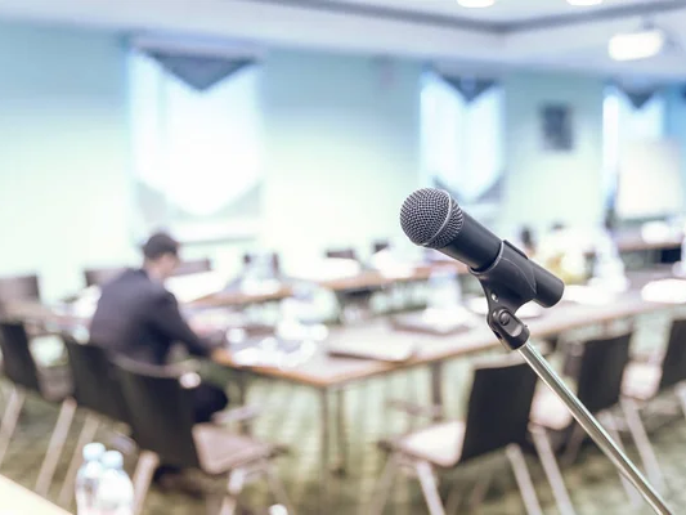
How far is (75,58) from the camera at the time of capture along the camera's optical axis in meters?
7.01

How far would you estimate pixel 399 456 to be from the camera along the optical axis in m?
3.17

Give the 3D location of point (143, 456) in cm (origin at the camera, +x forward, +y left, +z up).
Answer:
(328, 80, -80)

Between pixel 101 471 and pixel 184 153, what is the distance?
19.8 feet

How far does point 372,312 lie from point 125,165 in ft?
8.77

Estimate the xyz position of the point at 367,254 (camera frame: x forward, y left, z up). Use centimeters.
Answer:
(949, -28, 4)

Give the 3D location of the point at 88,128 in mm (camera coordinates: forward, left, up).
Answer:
(7105, 2214, 1124)

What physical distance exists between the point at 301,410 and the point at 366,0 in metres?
3.46

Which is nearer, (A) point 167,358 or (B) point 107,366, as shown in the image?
(B) point 107,366

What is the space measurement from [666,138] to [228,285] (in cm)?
937

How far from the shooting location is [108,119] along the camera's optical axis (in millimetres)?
7233

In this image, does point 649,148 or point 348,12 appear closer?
point 348,12

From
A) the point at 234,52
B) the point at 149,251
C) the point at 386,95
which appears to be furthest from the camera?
the point at 386,95

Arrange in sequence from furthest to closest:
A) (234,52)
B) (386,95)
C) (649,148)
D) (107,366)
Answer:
(649,148) → (386,95) → (234,52) → (107,366)

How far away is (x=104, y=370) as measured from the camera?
331 centimetres

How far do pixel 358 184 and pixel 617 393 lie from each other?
18.9ft

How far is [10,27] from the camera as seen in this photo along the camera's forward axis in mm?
6609

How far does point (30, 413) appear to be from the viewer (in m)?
5.34

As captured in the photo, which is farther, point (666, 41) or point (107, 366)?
point (666, 41)

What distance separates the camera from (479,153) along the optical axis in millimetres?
10264

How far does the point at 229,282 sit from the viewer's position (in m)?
5.84

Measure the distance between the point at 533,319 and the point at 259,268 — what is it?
8.38ft

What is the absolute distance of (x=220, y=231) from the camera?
795 cm
